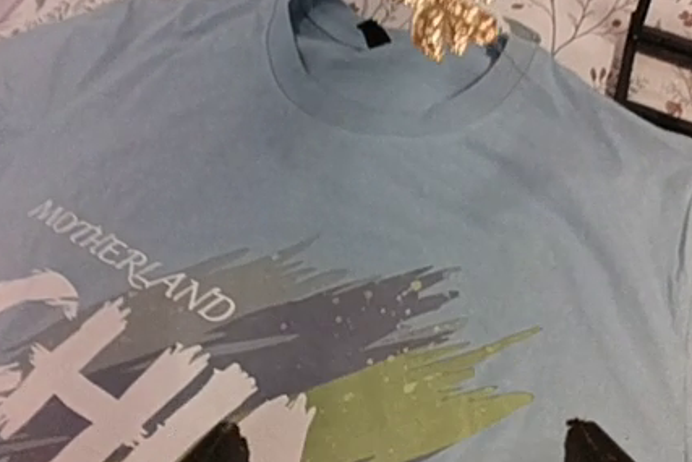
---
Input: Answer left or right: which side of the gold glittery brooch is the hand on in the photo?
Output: left
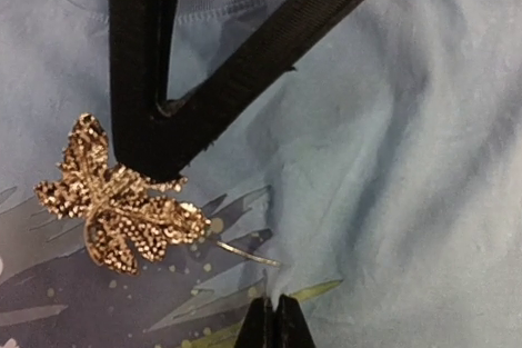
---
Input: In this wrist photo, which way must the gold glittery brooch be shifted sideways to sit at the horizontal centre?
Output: right
